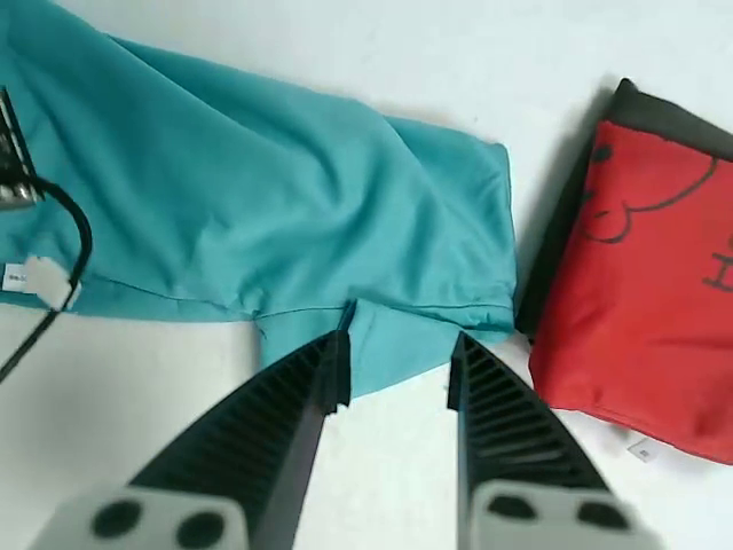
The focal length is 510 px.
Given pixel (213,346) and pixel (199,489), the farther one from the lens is pixel (213,346).
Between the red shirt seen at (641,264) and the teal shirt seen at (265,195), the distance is 7.2 in.
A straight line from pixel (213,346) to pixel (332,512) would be 4.4 in long.
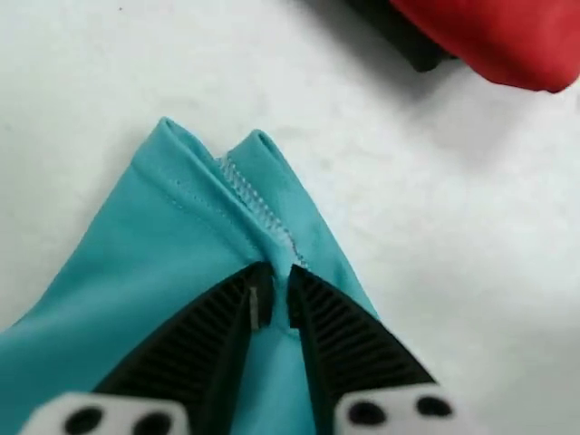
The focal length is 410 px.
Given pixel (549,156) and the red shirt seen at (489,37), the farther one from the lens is pixel (549,156).
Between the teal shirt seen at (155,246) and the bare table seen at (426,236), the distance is 4.4 in.
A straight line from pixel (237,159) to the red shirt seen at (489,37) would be 3.7 in long.
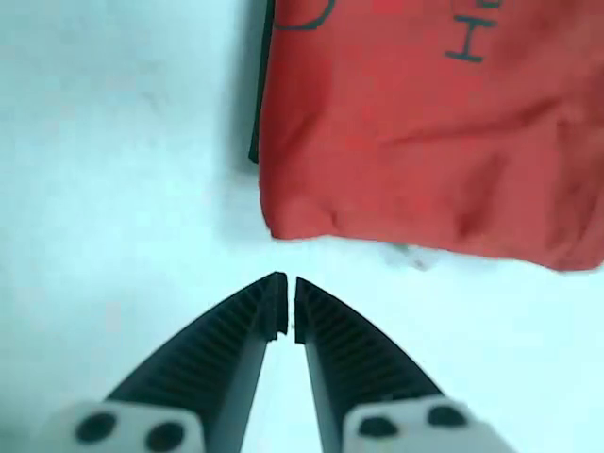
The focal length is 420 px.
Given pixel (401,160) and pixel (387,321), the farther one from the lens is pixel (387,321).
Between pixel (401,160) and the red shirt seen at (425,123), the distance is 0.7 in.
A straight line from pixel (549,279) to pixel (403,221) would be 4.5 in long.
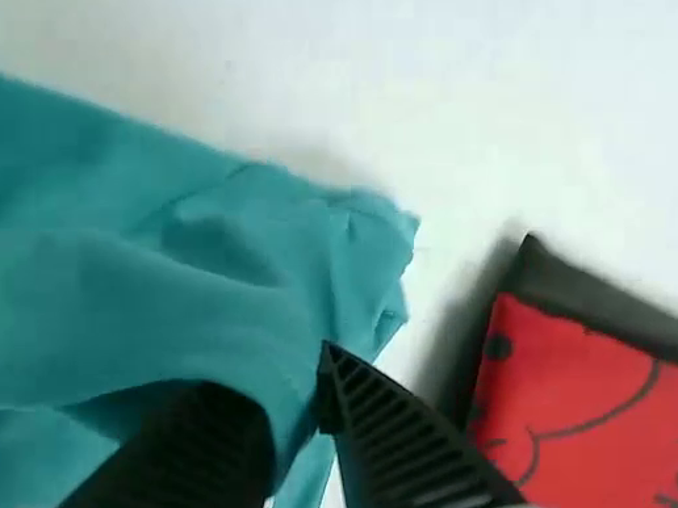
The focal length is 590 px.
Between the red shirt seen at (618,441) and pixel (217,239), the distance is 5.6 in.
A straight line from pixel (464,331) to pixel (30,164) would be 6.2 in long.
